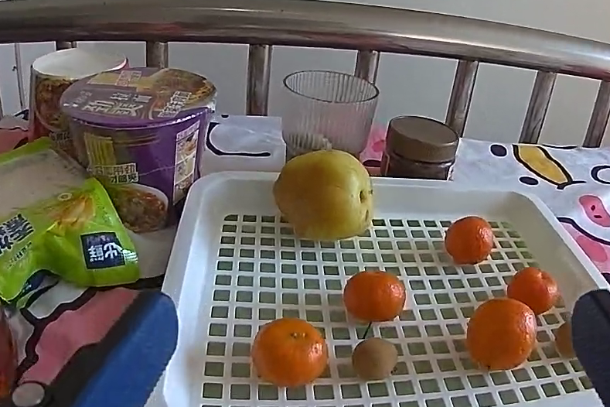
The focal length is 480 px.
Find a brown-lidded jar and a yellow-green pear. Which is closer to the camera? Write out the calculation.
Brown-lidded jar: at (421, 148), depth ≈ 43.6 cm
Yellow-green pear: at (325, 194), depth ≈ 33.8 cm
Depths: 33.8 < 43.6
Answer: yellow-green pear
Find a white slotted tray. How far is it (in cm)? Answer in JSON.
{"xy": [195, 243], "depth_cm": 31.5}
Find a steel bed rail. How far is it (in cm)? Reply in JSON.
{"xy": [304, 22], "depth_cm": 56.9}
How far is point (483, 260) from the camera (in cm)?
36.5
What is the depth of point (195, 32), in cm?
54.9
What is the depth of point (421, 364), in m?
0.274
